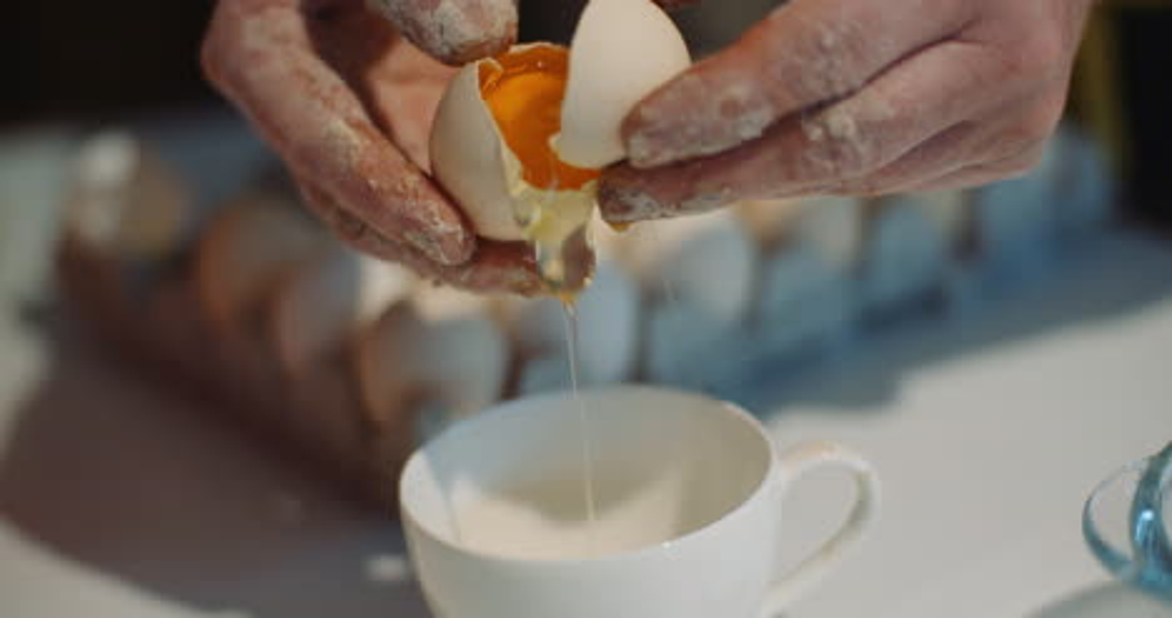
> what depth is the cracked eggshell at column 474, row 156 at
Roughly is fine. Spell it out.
Sixteen inches
